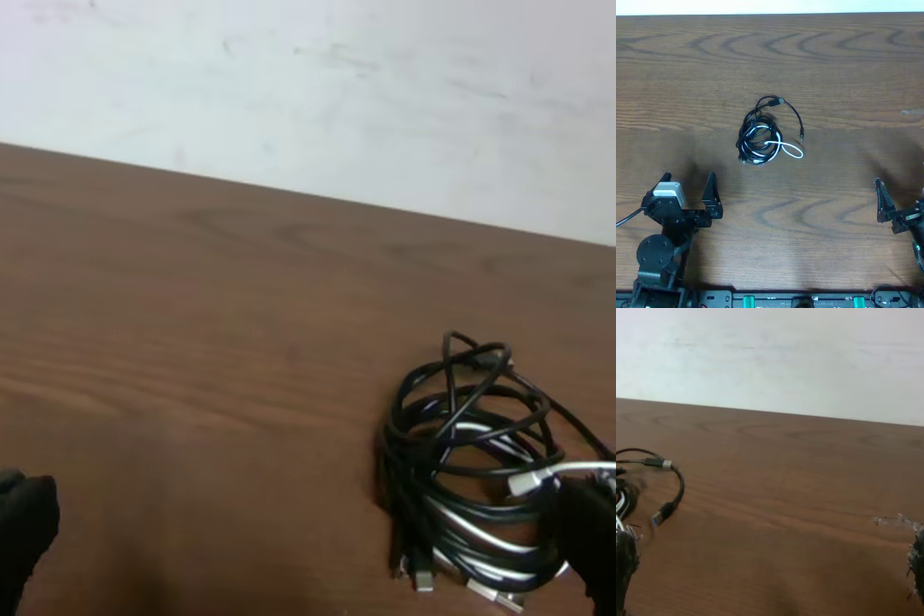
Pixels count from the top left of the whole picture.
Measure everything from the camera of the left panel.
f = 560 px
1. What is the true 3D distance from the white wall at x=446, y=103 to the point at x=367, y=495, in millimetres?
Between the white wall at x=446, y=103 and the point at x=367, y=495, the distance is 419 millimetres.
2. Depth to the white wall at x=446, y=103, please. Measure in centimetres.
The distance between the lens and the white wall at x=446, y=103 is 55.8 centimetres.
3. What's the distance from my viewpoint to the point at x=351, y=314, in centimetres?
The point at x=351, y=314 has a depth from the camera of 43.0 centimetres.
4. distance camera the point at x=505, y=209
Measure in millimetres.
Looking through the camera, the point at x=505, y=209 is about 624 millimetres away.
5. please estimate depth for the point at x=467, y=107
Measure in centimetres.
The range from the camera to the point at x=467, y=107 is 56.0 centimetres.
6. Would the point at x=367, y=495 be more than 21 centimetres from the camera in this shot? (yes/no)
yes
